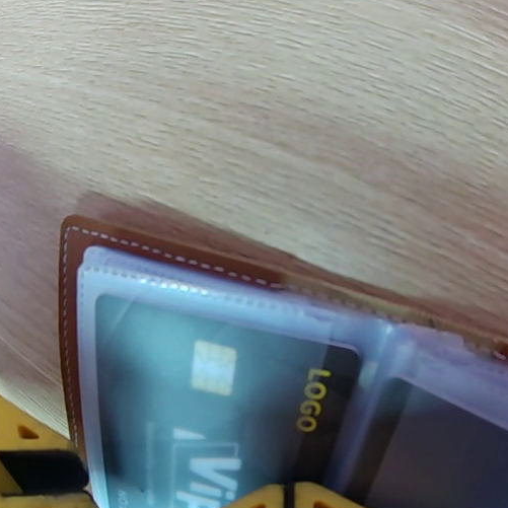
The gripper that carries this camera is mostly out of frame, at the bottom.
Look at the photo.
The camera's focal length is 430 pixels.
Query: Do the fingers need to come up or go down in the wrist cam's view to aim at the dark credit card @ (218, 409)? Answer in a sentence.
Result: In the wrist camera image, pointing straight at the dark credit card @ (218, 409) requires the gripper to move up.
Query: Which way must you shift to be aligned with the dark credit card @ (218, 409): left or right? Answer in a sentence.
Result: In the photo, the dark credit card @ (218, 409) is found to the left of the gripper.
Query: Along the gripper's axis, how far is the dark credit card @ (218, 409) ahead of the jaws? Answer in a sentence.
Result: The approach depth from the fingertips to the dark credit card @ (218, 409) is about 7 millimetres.
